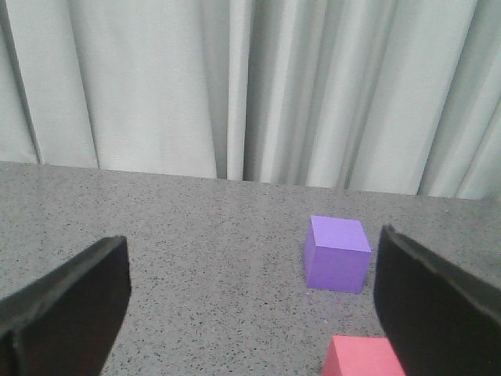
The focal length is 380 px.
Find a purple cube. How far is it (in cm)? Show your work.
Location: (338, 252)
Endpoints: (333, 289), (341, 218)
Span in pixels = √((341 - 333)² + (289 - 218)²) = 71 px
True span ≈ 8.2 cm
Distance = focal length × true span / span in pixels = 380 × 8.2 / 71 = 43.9 cm
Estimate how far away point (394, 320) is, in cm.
9.5
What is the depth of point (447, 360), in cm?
7.6
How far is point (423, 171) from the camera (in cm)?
67.3
